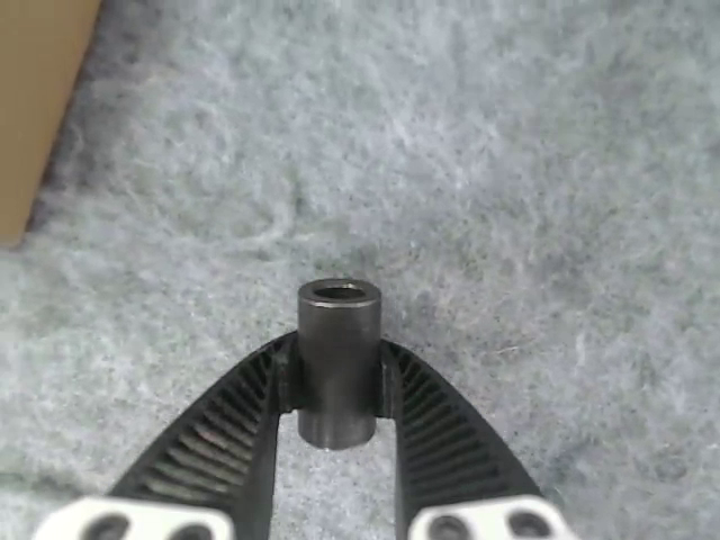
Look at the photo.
the point at <332, 497> compared to the dark sleeve at <339, 331>, nearer	The dark sleeve at <339, 331>
the point at <243, 509> compared to the box at <34, 101>, nearer	The point at <243, 509>
the point at <677, 342> compared to the point at <156, 487>, nearer	The point at <156, 487>
the point at <132, 228> compared to the point at <498, 516>, nearer	The point at <498, 516>
